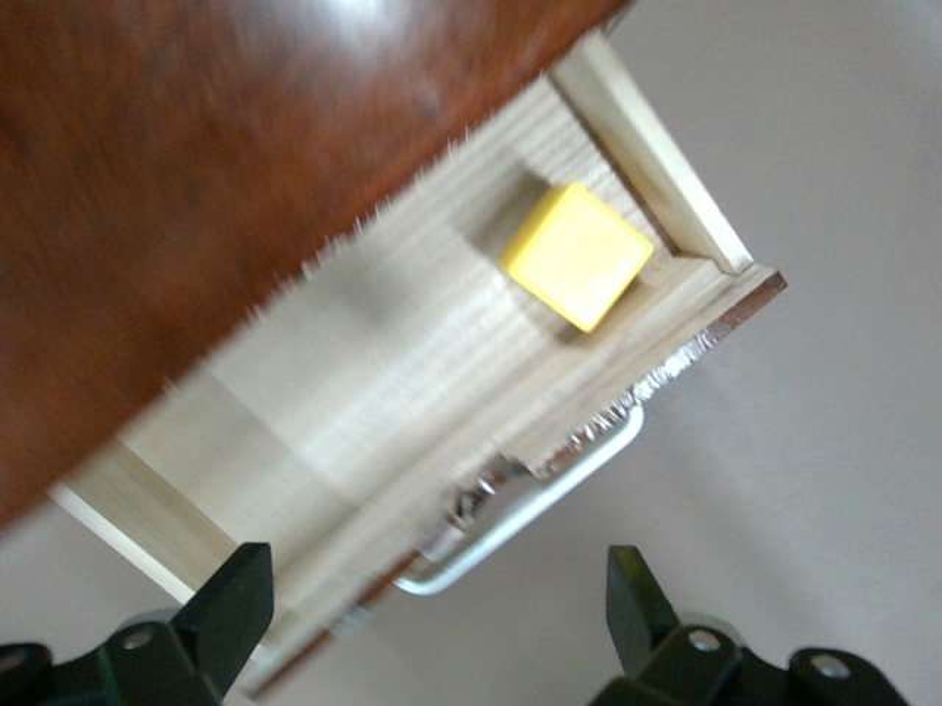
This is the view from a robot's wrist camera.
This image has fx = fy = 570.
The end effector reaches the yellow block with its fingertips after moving 5 cm right, 10 cm up and 10 cm forward.
